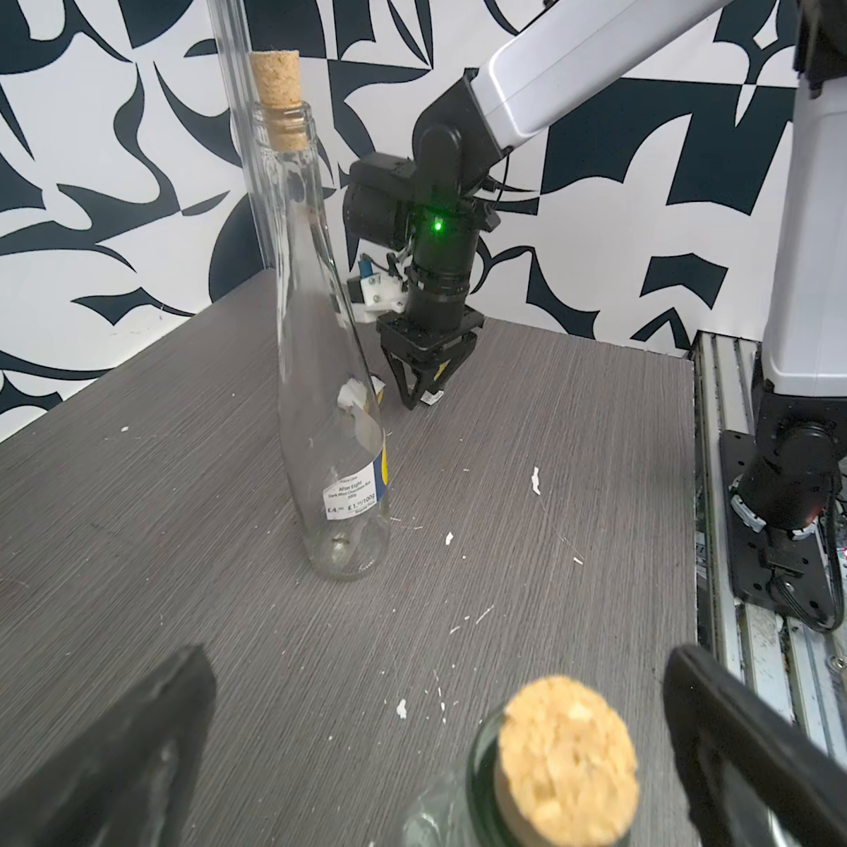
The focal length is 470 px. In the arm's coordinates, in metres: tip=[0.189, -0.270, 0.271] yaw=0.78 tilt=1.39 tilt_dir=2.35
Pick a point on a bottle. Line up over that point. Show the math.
Bottle: at (325, 365)
Going straight down, the gripper lands: below the picture
Offset right in the picture ≈ -0.064 m
Offset up in the picture ≈ 0.203 m
Picture right, in the arm's axes = (cos(yaw), sin(yaw)) = (cos(0.78), sin(0.78)) = (0.711, 0.703)
Picture up, in the arm's axes = (-sin(yaw), cos(yaw)) = (-0.703, 0.711)
Move = offset right · picture right + offset up · picture up = -0.064 · (0.711, 0.703) + 0.203 · (-0.703, 0.711) = (-0.188, 0.099) m
Target = tip + move = (0.189, -0.270) + (-0.188, 0.099) = (0.001, -0.171) m
Length of the move = √((-0.188)² + 0.099²) = 0.212 m
Already lined up (within 0.02 m)? 0.212 ≥ 0.02, so no
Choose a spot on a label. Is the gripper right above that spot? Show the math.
Label: at (354, 493)
Going straight down, the gripper lands: below the picture
Offset right in the picture ≈ -0.054 m
Offset up in the picture ≈ 0.187 m
Picture right, in the arm's axes = (cos(yaw), sin(yaw)) = (cos(0.78), sin(0.78)) = (0.711, 0.703)
Picture up, in the arm's axes = (-sin(yaw), cos(yaw)) = (-0.703, 0.711)
Move = offset right · picture right + offset up · picture up = -0.054 · (0.711, 0.703) + 0.187 · (-0.703, 0.711) = (-0.170, 0.095) m
Target = tip + move = (0.189, -0.270) + (-0.170, 0.095) = (0.019, -0.175) m
Length of the move = √((-0.170)² + 0.095²) = 0.195 m
Lined up (within 0.02 m)? 0.195 ≥ 0.02, so no
